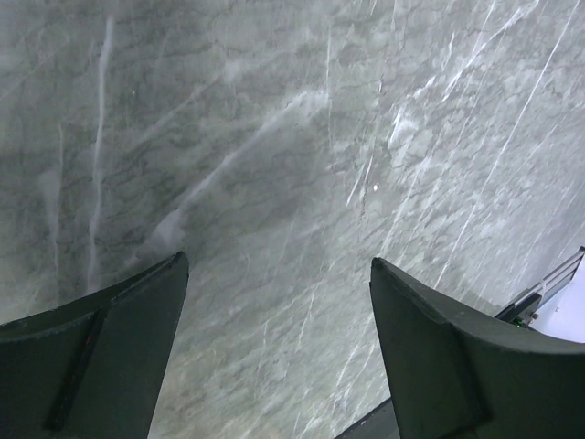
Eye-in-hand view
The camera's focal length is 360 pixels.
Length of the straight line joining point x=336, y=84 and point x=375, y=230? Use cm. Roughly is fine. 10 cm
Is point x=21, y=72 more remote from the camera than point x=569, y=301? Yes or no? no
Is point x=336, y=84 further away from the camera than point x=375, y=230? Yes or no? no
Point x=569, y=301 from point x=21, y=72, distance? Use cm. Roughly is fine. 91 cm
